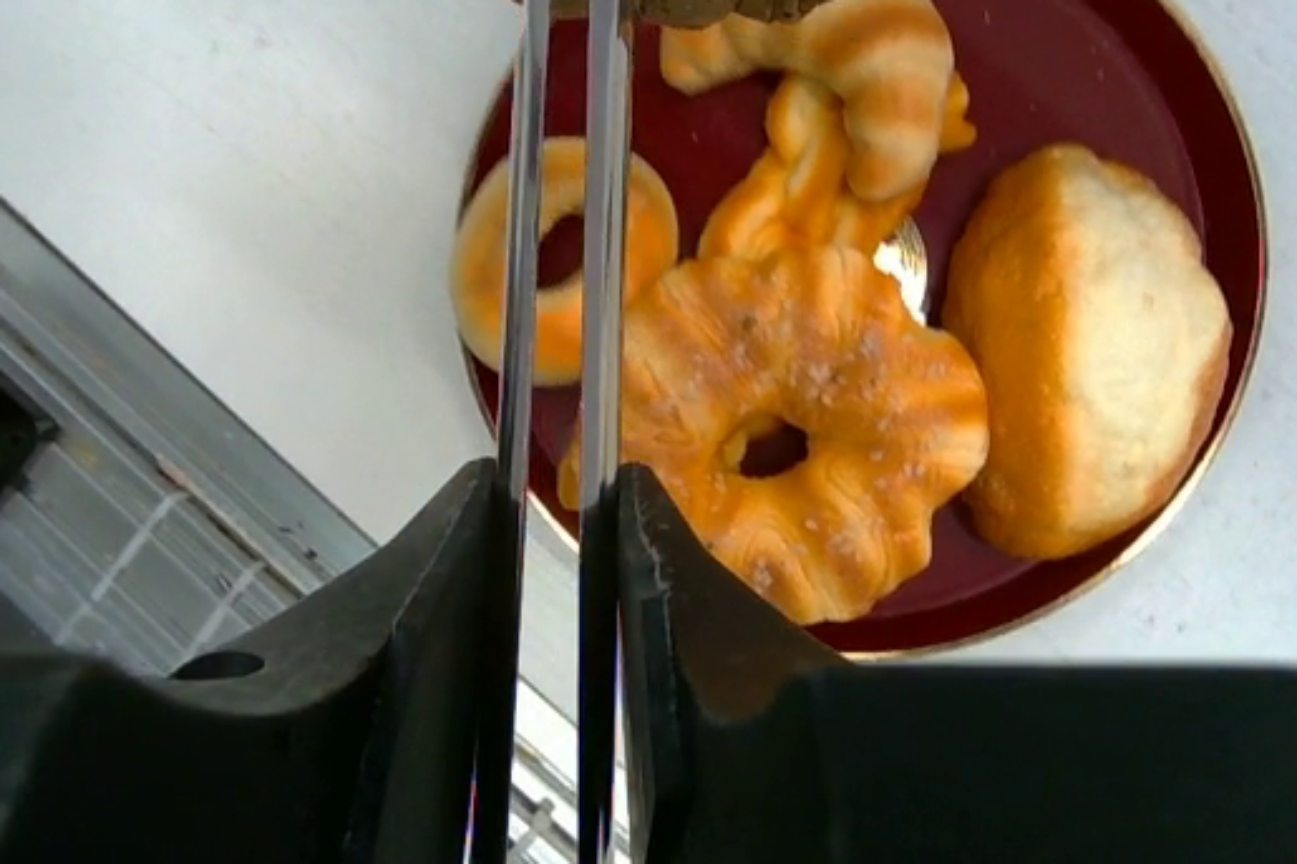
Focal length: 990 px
**Suppose the croissant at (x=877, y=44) is moved to where the round bun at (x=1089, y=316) now sits. Which way does it go in the image, left or right?**
right

**Which way do you tap the croissant, left or right in this view, to close the gap between it and the round bun?**
right

**If the screen darkens row by row starting at the top, which of the round bun or the croissant goes dark first?**
the croissant

